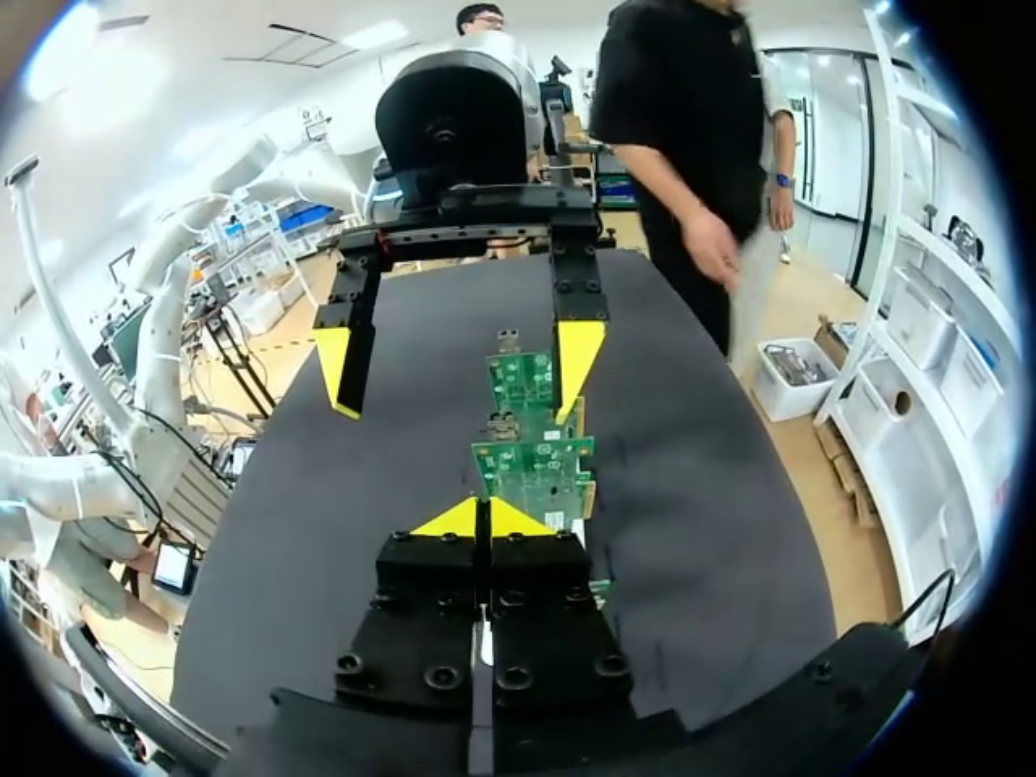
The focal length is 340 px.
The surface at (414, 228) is 24.3 cm above the tabletop.
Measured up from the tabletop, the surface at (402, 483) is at 0.0 cm.
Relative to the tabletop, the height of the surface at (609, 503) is 0.0 cm.
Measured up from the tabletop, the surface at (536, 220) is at 23.7 cm.
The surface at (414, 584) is 20.6 cm above the tabletop.
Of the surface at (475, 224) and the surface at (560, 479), the surface at (475, 224) is higher.
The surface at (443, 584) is 20.5 cm above the tabletop.
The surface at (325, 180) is 28.7 cm above the tabletop.
